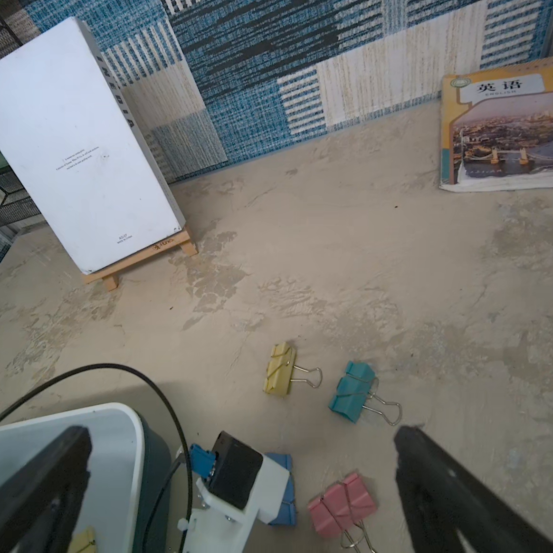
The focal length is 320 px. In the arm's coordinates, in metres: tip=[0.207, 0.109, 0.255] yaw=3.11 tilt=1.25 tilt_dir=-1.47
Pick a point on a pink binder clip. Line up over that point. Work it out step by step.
Pink binder clip: at (338, 510)
Going straight down, the gripper lands at: (350, 540)
Error right in the image ≈ -0.006 m
Error up in the image ≈ 0.018 m
Image right, in the arm's axes = (cos(yaw), sin(yaw)) = (cos(3.11), sin(3.11)) = (-1.000, 0.032)
Image up, in the arm's axes = (-sin(yaw), cos(yaw)) = (-0.032, -1.000)
Move = error right · image right + error up · image up = -0.006 · (-1.000, 0.032) + 0.018 · (-0.032, -1.000) = (0.005, -0.018) m
New position = tip + move = (0.207, 0.109) + (0.005, -0.018) = (0.212, 0.091) m
Distance to move = √(0.005² + (-0.018)²) = 0.019 m
Lined up before the move (within 0.02 m)? 0.019 < 0.02, so yes
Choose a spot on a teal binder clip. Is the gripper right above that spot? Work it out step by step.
Teal binder clip: at (357, 387)
Going straight down, the gripper lands at: (350, 540)
Error right in the image ≈ 0.033 m
Error up in the image ≈ 0.108 m
Image right, in the arm's axes = (cos(yaw), sin(yaw)) = (cos(3.11), sin(3.11)) = (-1.000, 0.032)
Image up, in the arm's axes = (-sin(yaw), cos(yaw)) = (-0.032, -1.000)
Move = error right · image right + error up · image up = 0.033 · (-1.000, 0.032) + 0.108 · (-0.032, -1.000) = (-0.036, -0.107) m
New position = tip + move = (0.207, 0.109) + (-0.036, -0.107) = (0.171, 0.002) m
Distance to move = √((-0.036)² + (-0.107)²) = 0.113 m
Lined up (within 0.02 m)? 0.113 ≥ 0.02, so no
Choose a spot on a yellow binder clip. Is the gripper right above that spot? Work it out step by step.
Yellow binder clip: at (281, 366)
Going straight down, the gripper lands at: (350, 540)
Error right in the image ≈ -0.041 m
Error up in the image ≈ 0.141 m
Image right, in the arm's axes = (cos(yaw), sin(yaw)) = (cos(3.11), sin(3.11)) = (-1.000, 0.032)
Image up, in the arm's axes = (-sin(yaw), cos(yaw)) = (-0.032, -1.000)
Move = error right · image right + error up · image up = -0.041 · (-1.000, 0.032) + 0.141 · (-0.032, -1.000) = (0.036, -0.142) m
New position = tip + move = (0.207, 0.109) + (0.036, -0.142) = (0.243, -0.033) m
Distance to move = √(0.036² + (-0.142)²) = 0.146 m
Lined up (within 0.02 m)? 0.146 ≥ 0.02, so no
